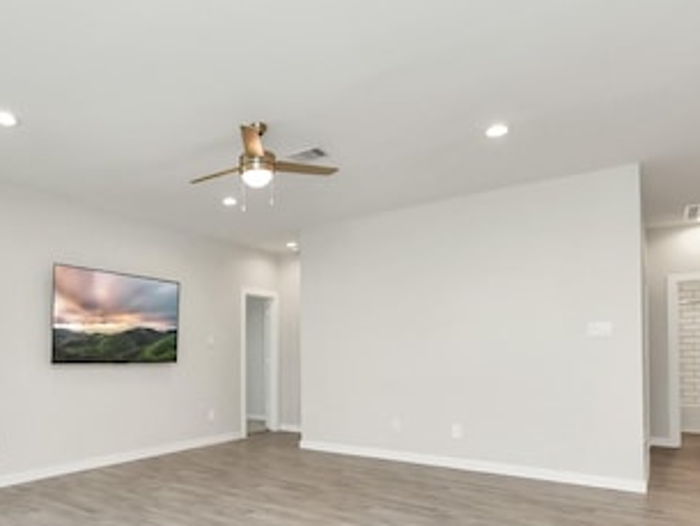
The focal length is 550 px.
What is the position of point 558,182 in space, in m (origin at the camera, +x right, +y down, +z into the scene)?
(1.76, -0.65, 5.79)

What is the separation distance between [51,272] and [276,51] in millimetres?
3232

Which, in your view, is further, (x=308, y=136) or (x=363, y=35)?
(x=308, y=136)

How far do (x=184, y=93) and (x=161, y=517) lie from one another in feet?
9.36

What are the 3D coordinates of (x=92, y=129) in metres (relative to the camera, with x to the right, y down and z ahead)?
(-1.79, -0.92, 3.66)

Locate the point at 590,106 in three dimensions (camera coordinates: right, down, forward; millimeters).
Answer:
(1415, -920, 4165)

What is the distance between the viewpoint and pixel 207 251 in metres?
6.97

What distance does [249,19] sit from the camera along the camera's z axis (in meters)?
2.72

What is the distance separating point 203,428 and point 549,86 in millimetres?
5089

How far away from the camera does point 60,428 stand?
4660 millimetres

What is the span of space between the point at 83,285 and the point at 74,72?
271 centimetres

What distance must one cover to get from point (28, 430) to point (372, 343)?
12.4 ft

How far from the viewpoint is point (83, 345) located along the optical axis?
4.98 metres

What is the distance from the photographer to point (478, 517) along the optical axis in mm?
4032

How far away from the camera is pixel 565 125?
443 centimetres

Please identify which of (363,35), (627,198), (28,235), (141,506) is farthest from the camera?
(627,198)

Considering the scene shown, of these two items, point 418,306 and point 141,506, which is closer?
point 141,506

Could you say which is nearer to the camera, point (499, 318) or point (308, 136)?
point (308, 136)

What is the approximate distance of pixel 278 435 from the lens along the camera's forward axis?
25.0 feet

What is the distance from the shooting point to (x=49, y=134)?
366cm

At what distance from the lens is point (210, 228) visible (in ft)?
21.7

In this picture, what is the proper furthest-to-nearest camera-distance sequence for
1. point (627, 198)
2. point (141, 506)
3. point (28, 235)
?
1. point (627, 198)
2. point (28, 235)
3. point (141, 506)

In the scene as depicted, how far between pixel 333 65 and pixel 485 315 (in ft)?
11.3
